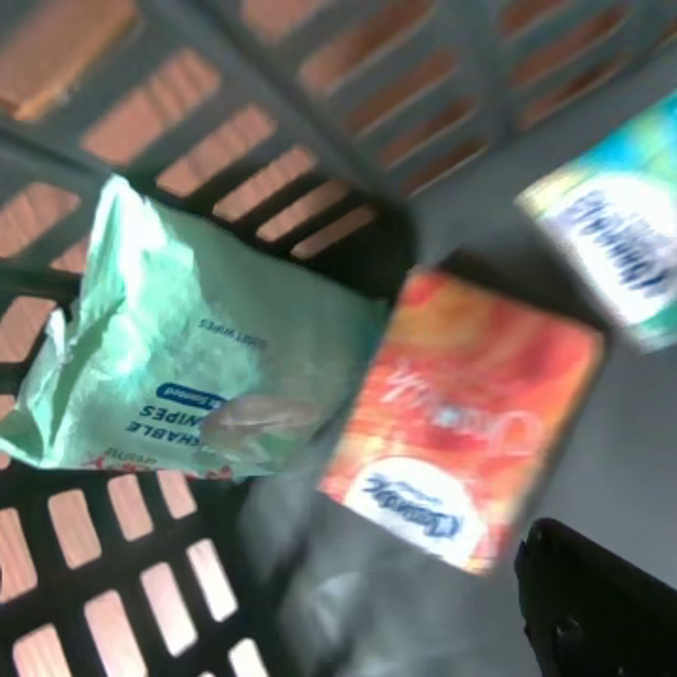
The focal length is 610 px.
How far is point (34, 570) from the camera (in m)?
0.154
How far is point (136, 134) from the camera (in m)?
0.112
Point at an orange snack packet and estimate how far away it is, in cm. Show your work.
Position in the image: (484, 363)
Edge pixels: (408, 541), (512, 299)
Span in pixels = sqrt((512 - 408)**2 + (541 - 299)**2) = 263 px
Actual span ~ 7.2 cm
Depth = focal length * actual span / span in pixels = 610 * 7.2 / 263 = 16.7 cm
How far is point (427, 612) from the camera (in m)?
0.196
